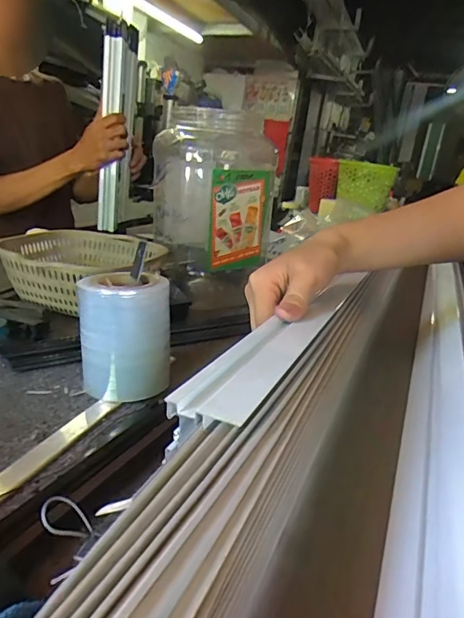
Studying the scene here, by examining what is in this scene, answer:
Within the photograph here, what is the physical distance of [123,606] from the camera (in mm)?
123

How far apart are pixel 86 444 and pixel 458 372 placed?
0.336 metres

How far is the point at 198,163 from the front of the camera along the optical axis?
0.638 metres

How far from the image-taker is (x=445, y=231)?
44.7 centimetres

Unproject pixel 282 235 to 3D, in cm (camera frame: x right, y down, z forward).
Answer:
(10.5, -15.6, 95.1)

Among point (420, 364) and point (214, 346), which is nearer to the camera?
point (420, 364)

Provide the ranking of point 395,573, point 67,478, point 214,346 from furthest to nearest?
point 214,346 > point 67,478 > point 395,573

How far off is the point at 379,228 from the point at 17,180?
88.4 centimetres

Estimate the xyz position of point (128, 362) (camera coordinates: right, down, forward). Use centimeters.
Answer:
(-9.0, 4.6, 39.0)

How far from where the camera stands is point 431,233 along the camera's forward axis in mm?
446

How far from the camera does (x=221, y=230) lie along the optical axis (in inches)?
25.16

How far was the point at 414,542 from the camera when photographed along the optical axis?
0.816ft

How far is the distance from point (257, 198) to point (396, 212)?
0.819 feet

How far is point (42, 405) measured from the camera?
0.390 metres

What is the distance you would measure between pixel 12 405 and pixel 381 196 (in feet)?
6.512

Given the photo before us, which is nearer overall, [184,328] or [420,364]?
[420,364]

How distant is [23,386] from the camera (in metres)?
0.414

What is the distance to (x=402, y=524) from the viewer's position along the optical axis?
10.49 inches

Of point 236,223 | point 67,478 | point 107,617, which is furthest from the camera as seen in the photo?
point 236,223

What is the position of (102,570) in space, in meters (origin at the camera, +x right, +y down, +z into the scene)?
(-0.037, 0.074, 0.128)

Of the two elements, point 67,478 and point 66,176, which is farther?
point 66,176

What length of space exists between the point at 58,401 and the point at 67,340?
0.114 metres

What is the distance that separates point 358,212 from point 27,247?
1.159 metres
